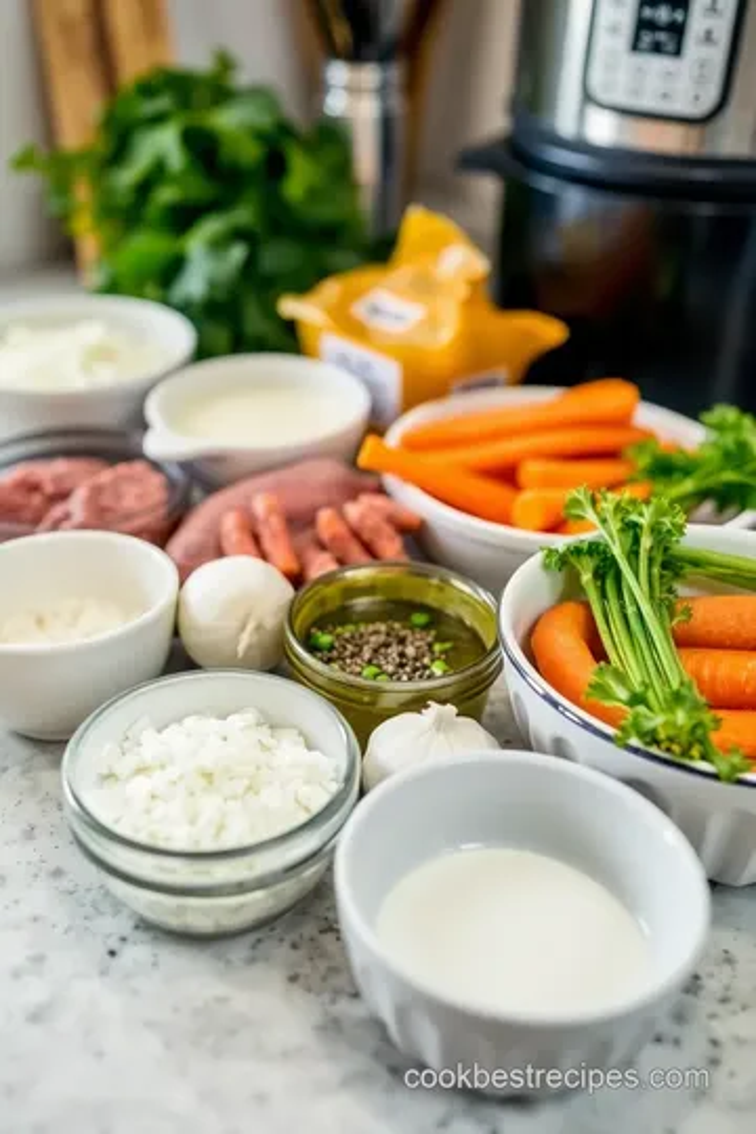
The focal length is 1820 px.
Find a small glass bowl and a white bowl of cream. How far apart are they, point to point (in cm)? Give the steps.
Small glass bowl: pixel (227, 870), depth ≈ 64.8 cm
White bowl of cream: pixel (517, 916), depth ≈ 64.8 cm
Offset across the image ≈ 10.4 cm
Depth offset = 64.8 − 64.8 = 0.0 cm
Straight-line distance = √(offset across the image² + depth offset²) = √(10.4² + 0.0²) = 10.4 cm
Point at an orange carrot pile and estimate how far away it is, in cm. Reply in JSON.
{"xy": [521, 456], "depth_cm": 85.9}
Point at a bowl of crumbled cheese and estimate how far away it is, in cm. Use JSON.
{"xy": [211, 796], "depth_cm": 66.7}
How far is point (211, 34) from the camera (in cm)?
116.2
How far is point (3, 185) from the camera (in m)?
1.12
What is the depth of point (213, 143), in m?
1.01
